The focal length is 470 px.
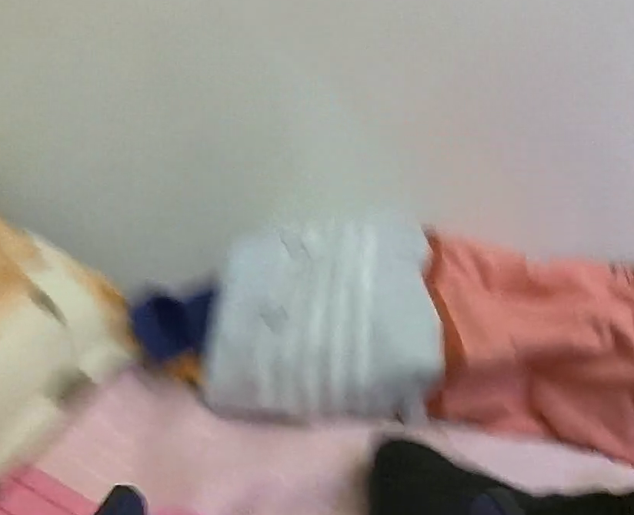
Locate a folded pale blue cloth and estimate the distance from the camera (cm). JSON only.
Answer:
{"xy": [322, 319], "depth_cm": 31.2}

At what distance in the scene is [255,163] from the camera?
44.3 cm

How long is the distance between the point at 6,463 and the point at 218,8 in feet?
1.331

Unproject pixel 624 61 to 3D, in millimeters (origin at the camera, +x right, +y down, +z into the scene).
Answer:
(273, -195, 342)

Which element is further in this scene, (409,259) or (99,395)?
(409,259)

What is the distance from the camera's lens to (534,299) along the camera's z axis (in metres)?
0.337

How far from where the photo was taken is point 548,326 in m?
0.303

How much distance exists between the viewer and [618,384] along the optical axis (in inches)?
11.23

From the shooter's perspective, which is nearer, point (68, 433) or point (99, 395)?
point (68, 433)

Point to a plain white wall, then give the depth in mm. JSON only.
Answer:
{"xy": [383, 34], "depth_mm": 383}

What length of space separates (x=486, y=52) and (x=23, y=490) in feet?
1.535

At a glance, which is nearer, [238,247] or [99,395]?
[99,395]

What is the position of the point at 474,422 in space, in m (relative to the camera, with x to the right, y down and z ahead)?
(0.113, 0.112, 0.308)

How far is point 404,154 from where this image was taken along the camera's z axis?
1.361ft

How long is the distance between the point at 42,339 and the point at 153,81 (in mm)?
284

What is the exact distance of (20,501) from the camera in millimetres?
199

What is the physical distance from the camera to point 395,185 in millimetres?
426

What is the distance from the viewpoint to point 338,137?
422 millimetres

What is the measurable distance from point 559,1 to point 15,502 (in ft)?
1.790
